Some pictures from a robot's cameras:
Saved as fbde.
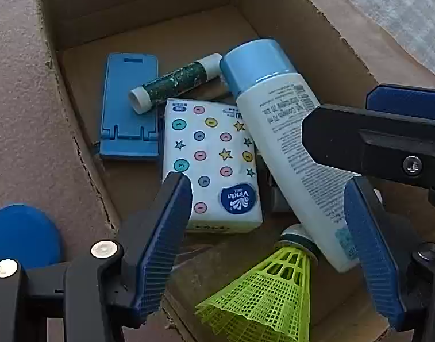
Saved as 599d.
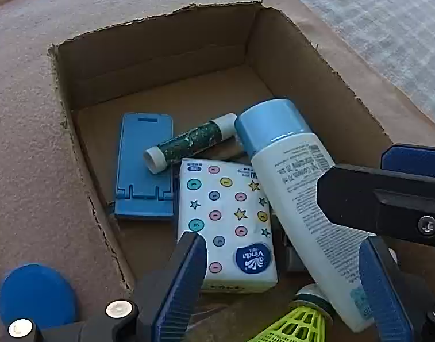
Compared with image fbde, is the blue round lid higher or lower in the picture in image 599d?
lower

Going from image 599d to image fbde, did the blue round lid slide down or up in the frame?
up

